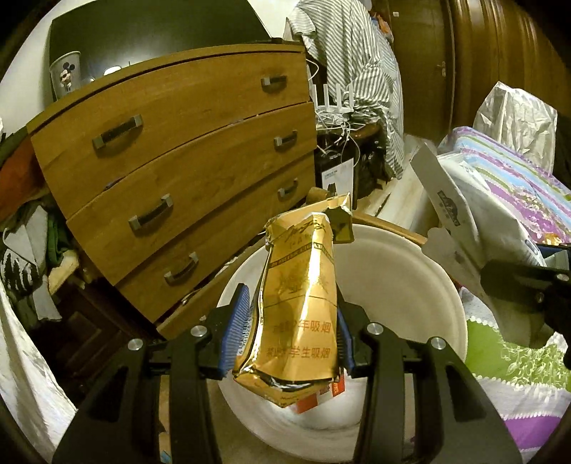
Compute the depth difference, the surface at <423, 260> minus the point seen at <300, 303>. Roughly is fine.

Estimated 13 centimetres.

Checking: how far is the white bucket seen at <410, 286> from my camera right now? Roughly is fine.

Roughly 23 centimetres from the viewpoint.

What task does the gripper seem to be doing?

Putting a wrapper in a bin

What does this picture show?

A black gripper holds a shiny piece of packaging over a round white container in a bedroom-like room with a wooden chest of drawers.

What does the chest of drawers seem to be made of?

It seems to be made of wood.

